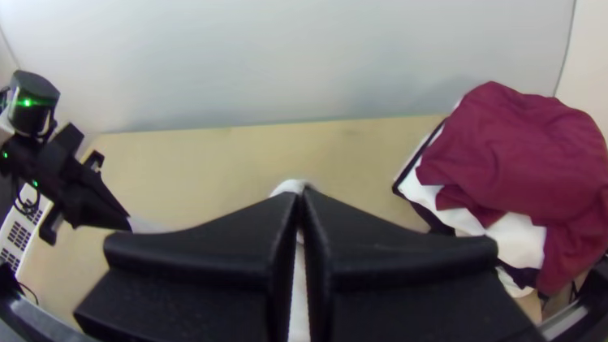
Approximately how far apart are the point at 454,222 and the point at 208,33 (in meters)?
0.577

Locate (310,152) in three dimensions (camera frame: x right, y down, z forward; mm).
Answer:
(13, -38, 563)

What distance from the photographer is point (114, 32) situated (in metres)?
0.529

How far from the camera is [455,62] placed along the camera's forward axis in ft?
1.682

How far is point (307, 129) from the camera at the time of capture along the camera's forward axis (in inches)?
23.91

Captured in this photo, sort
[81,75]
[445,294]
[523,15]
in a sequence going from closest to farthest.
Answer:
[445,294]
[523,15]
[81,75]

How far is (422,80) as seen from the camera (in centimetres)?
56.1

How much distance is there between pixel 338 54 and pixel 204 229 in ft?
1.819

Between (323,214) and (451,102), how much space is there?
2.140 ft

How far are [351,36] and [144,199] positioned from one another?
58.4cm

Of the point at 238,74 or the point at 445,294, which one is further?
the point at 238,74

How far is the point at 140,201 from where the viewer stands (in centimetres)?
57.3

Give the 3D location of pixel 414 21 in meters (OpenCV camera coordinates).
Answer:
(0.220, -0.284, 0.458)

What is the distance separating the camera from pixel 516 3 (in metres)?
0.372

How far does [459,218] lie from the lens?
0.931 feet

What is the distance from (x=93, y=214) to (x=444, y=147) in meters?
0.412

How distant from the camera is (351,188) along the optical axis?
485 mm

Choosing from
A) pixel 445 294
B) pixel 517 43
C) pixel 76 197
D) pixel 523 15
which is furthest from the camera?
pixel 517 43

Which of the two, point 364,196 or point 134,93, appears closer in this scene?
point 364,196

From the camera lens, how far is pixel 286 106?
66.2cm

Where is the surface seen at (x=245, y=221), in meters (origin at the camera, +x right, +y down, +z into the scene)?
(-0.014, 0.013, 0.066)

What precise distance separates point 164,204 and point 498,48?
0.814m

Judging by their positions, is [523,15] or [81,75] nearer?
[523,15]
